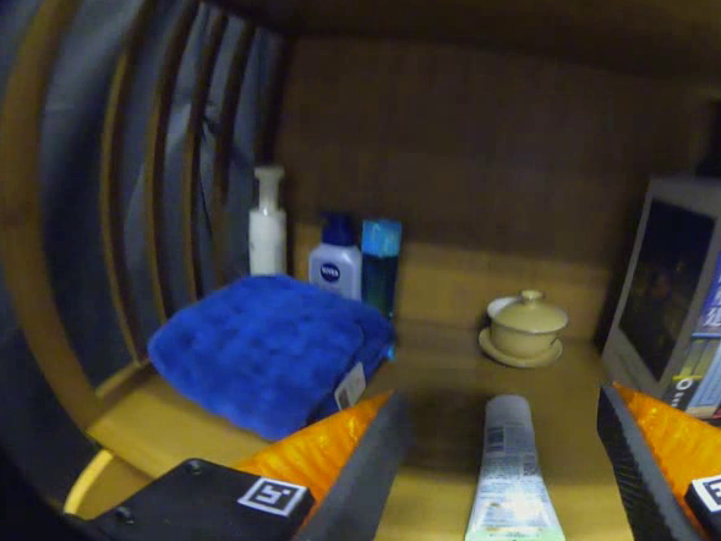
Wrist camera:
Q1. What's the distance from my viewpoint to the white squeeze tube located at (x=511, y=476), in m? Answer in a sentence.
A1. The range from the camera to the white squeeze tube located at (x=511, y=476) is 0.221 metres.

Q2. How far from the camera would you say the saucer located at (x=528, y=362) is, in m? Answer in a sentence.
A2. The z-distance from the camera to the saucer located at (x=528, y=362) is 0.381 metres.

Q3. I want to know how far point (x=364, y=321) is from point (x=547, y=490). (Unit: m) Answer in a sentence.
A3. The actual distance between point (x=364, y=321) and point (x=547, y=490) is close to 0.221 metres.

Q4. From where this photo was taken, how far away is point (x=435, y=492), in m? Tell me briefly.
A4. Point (x=435, y=492) lies at roughly 0.239 metres from the camera.

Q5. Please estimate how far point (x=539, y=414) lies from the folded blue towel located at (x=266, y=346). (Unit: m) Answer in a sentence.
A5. The folded blue towel located at (x=266, y=346) lies at a distance from point (x=539, y=414) of about 0.245 metres.

